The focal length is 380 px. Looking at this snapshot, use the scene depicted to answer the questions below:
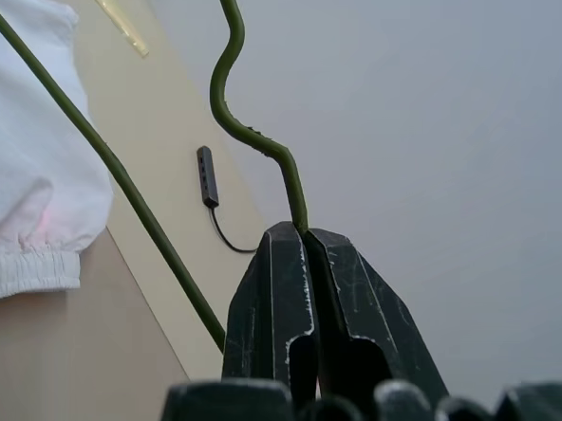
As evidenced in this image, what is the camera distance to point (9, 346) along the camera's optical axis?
222mm

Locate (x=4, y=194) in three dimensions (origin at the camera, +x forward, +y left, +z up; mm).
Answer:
(242, 184, 10)

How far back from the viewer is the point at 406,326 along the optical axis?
62 millimetres

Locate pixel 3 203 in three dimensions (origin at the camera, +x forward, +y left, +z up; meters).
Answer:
(0.238, 0.181, 0.005)

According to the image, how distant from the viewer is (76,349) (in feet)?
0.85

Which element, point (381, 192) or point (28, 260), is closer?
point (28, 260)

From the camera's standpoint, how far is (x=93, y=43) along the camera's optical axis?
491 mm

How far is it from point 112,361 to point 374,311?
0.916 feet

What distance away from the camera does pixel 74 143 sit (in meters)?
0.33

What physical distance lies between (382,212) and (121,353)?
0.49m

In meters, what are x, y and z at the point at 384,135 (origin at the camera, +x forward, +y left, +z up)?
(0.646, -0.179, 0.130)

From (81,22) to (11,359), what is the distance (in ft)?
1.47

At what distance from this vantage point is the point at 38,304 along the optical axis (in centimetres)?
25.0

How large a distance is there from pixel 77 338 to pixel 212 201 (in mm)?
307

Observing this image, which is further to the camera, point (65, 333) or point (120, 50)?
point (120, 50)

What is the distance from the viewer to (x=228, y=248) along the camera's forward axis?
54.7 centimetres

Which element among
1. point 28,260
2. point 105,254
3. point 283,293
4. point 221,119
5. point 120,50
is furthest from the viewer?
point 120,50

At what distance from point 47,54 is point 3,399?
332 mm

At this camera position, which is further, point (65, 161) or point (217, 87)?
point (65, 161)

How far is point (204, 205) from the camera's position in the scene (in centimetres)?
54.3

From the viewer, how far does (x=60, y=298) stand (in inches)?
10.47

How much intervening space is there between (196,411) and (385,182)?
25.34 inches

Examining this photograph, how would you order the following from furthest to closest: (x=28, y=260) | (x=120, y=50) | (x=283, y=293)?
(x=120, y=50), (x=28, y=260), (x=283, y=293)
